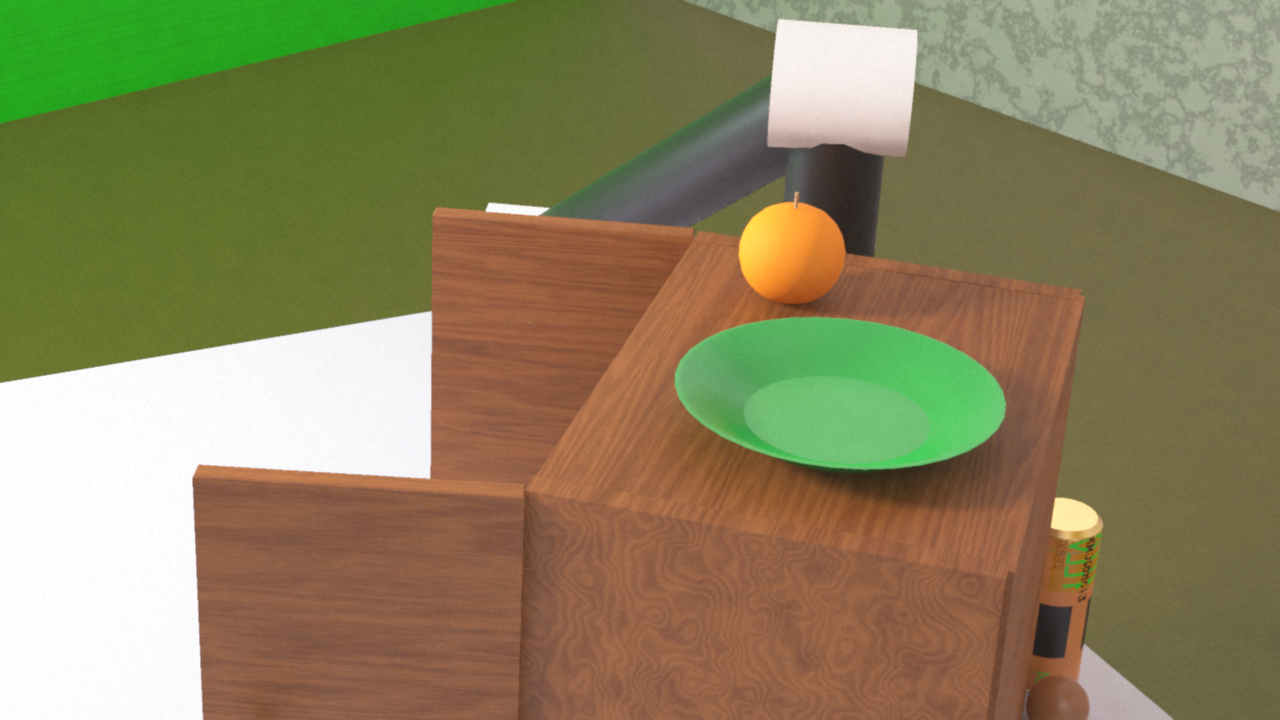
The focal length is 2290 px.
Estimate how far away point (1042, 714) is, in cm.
154.0
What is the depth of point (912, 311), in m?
1.419
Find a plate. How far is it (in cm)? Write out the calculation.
Position in the image: (840, 393)
Edges: (675, 381), (1004, 409)
Size in the image = √((1004 - 675)² + (409 - 381)²) = 330 px
Physical size ≈ 18.1 cm
Depth = focal length × physical size / size in the image = 2290 × 18.1 / 330 = 125.6 cm
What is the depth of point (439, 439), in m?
1.594
